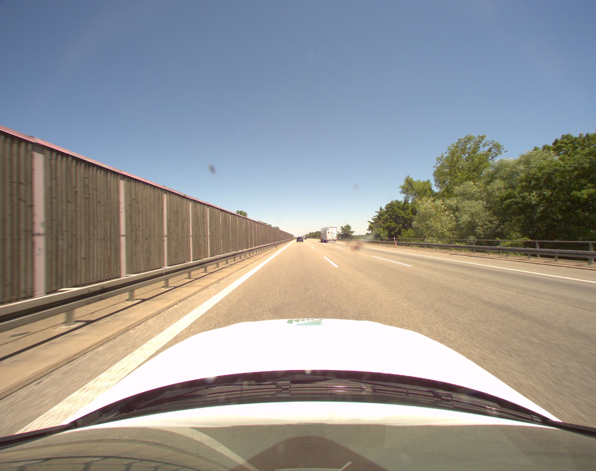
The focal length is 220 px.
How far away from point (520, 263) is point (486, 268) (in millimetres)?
3466

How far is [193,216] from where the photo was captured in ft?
35.1

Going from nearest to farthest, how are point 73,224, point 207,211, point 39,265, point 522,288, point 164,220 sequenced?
point 39,265 < point 73,224 < point 522,288 < point 164,220 < point 207,211

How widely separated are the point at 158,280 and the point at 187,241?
4902 millimetres

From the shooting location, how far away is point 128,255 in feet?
21.4

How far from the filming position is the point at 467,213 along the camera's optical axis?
24728 millimetres

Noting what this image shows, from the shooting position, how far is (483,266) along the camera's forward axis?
36.0ft

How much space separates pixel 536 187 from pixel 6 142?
29.5m

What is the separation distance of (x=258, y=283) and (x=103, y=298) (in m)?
4.10

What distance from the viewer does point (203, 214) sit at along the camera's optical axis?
461 inches

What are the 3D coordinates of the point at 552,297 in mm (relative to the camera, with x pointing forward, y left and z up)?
(5369, -6021, -1496)

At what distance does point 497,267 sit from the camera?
1039cm

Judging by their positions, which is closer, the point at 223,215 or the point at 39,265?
the point at 39,265

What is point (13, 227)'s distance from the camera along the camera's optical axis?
3.91 meters

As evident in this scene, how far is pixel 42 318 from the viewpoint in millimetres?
2982

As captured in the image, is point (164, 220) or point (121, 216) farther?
point (164, 220)

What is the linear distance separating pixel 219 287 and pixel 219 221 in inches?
317

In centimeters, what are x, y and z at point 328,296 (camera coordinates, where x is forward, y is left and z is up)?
(574, -68, -157)

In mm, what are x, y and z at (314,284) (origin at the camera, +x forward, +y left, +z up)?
(7121, -399, -1596)

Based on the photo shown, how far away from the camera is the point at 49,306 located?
3.12 metres

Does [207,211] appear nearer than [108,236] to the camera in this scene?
No

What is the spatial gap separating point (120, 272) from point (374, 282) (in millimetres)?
7510

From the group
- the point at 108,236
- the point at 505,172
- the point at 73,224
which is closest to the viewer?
the point at 73,224
